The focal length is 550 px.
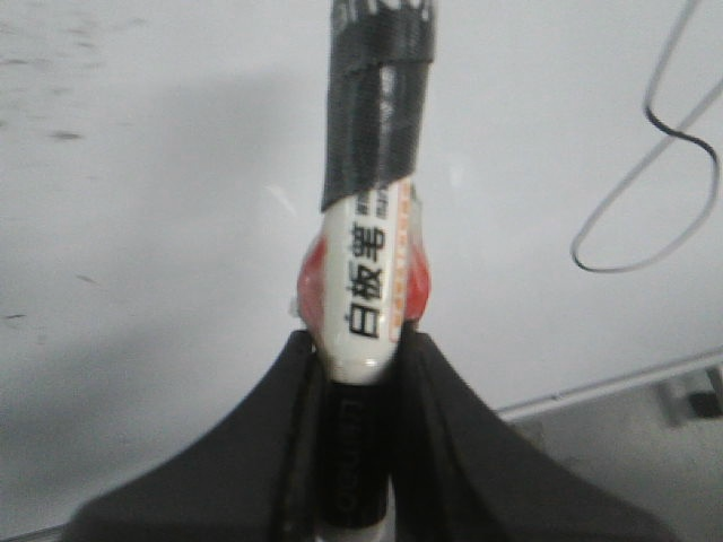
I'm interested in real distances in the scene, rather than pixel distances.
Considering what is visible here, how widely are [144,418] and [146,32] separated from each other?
0.575 ft

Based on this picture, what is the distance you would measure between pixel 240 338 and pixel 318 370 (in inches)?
5.58

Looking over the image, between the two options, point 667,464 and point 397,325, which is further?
point 667,464

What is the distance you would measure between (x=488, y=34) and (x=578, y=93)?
0.170ft

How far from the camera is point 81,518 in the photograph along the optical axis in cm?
5.6

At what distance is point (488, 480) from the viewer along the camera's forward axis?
6.8cm

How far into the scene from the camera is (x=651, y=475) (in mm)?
1077

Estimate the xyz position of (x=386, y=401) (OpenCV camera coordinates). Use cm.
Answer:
(0.5, 3.1, 11.0)

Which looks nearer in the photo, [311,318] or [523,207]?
[311,318]

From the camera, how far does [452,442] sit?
78 mm

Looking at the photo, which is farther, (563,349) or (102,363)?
(563,349)

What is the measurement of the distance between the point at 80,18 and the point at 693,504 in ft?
4.237

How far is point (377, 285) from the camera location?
106 millimetres

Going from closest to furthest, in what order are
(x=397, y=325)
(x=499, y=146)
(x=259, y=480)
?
(x=259, y=480) → (x=397, y=325) → (x=499, y=146)

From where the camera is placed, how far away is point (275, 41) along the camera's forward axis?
16.6 cm

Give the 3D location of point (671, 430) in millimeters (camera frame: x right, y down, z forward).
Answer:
(618, 370, 1117)

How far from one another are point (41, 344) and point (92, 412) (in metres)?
0.048

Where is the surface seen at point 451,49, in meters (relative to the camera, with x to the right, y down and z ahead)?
(0.030, -0.066, 0.186)

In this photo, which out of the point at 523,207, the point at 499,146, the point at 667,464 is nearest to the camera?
the point at 499,146

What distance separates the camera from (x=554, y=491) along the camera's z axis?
66mm

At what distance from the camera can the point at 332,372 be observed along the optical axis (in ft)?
0.357

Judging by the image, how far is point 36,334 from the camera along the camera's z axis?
20.5cm

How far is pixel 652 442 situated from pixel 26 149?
4.025ft
